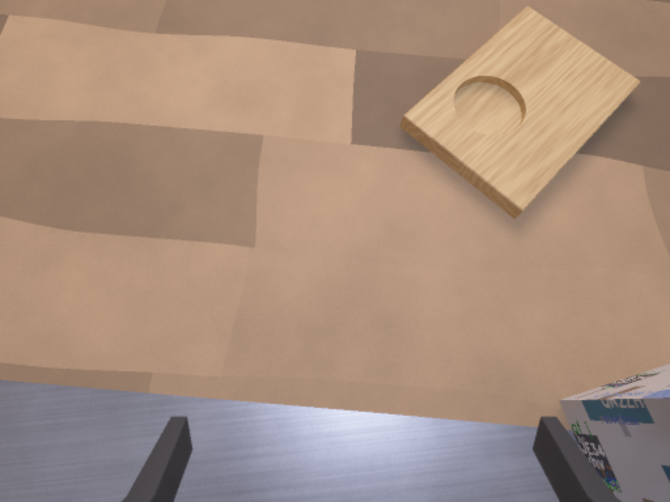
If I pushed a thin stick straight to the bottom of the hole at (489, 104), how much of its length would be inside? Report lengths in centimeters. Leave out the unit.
0.5

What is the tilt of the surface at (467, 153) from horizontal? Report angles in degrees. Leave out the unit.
0

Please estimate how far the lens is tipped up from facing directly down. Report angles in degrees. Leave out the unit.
20

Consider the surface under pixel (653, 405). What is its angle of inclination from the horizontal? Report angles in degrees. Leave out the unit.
90

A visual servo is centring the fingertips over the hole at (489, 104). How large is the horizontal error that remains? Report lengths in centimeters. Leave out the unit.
15.6

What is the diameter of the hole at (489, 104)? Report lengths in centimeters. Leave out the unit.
3.4

